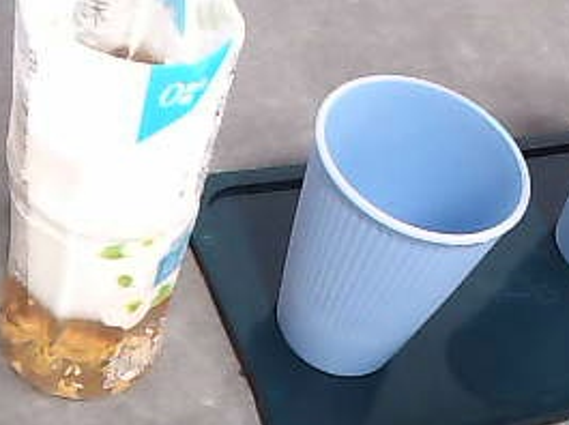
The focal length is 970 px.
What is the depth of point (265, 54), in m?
0.535
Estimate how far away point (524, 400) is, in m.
0.434
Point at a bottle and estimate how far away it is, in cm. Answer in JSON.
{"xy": [129, 26], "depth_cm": 25.2}
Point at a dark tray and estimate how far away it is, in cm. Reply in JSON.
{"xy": [531, 346], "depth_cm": 45.4}
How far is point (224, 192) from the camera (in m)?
0.458
